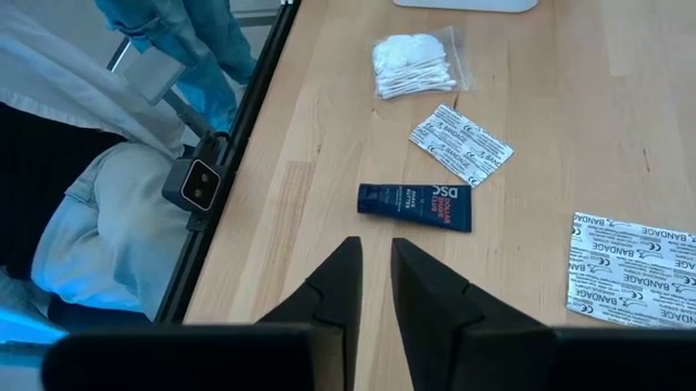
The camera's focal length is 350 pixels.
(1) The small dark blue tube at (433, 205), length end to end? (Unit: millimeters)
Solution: I make the small dark blue tube at (433, 205) about 103 millimeters.
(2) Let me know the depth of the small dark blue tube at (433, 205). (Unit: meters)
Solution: It's roughly 0.317 meters from the lens.
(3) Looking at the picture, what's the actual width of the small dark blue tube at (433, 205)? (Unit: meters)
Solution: Just about 0.033 meters.
